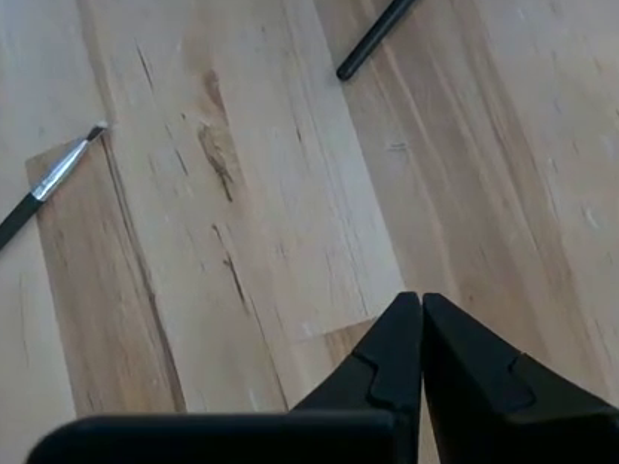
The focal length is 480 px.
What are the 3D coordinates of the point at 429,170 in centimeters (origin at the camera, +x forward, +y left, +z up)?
(15.8, -4.0, 2.1)

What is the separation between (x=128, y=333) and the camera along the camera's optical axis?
0.19m

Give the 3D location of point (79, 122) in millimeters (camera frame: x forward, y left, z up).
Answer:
(204, 89, 43)

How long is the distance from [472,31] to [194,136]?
10.7cm

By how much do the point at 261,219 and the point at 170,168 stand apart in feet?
0.14

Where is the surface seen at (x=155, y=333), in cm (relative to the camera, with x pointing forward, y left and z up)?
(18.4, 5.5, -3.7)

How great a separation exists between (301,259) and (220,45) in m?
0.09

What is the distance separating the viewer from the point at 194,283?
0.18m

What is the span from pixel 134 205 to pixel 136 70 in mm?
54

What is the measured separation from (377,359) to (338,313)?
9.2 cm

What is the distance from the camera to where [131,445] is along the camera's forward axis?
3.6 centimetres

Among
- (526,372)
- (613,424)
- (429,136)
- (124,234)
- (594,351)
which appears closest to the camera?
(613,424)

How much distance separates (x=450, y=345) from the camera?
7.7 cm

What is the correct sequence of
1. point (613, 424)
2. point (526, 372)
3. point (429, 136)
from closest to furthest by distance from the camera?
point (613, 424)
point (526, 372)
point (429, 136)

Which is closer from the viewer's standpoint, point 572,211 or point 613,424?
point 613,424

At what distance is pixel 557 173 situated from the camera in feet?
0.47

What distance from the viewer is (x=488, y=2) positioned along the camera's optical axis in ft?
0.51

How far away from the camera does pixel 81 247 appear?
19.8 cm

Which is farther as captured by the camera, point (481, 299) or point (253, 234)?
point (253, 234)

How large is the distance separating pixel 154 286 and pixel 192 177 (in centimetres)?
4.2

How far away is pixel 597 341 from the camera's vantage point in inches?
5.34

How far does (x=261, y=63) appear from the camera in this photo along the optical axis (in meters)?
0.18
